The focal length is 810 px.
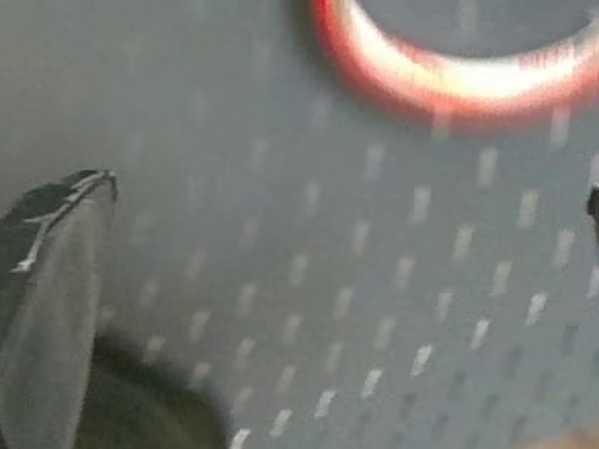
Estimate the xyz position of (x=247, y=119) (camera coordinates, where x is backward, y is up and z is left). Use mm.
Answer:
(-234, 31, 15)

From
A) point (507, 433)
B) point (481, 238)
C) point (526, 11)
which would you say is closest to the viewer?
point (526, 11)

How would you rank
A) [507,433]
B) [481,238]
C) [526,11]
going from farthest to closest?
[507,433] → [481,238] → [526,11]

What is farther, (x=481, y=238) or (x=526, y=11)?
(x=481, y=238)

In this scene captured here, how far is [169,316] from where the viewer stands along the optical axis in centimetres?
29.9

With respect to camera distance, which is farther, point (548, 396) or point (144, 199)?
point (548, 396)

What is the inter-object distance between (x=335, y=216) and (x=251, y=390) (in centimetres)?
10.3

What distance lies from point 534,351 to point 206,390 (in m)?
0.131

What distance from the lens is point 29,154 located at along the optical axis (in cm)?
24.1

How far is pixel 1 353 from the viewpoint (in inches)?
3.35

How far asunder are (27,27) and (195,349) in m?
0.147

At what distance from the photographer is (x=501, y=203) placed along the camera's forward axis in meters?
0.263

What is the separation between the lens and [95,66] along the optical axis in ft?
0.719

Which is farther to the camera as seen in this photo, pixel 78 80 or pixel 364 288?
pixel 364 288

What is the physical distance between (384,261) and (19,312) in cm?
19.9

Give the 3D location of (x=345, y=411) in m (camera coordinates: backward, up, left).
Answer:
(-0.348, -0.078, -0.019)

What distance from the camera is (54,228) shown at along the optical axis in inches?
4.15

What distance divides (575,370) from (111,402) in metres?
0.182

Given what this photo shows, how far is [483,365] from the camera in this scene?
328mm

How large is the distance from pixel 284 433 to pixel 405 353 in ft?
0.241

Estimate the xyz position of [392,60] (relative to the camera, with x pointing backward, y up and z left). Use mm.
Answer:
(-211, 43, -24)

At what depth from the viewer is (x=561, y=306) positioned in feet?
0.994

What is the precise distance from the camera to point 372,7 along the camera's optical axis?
0.209m
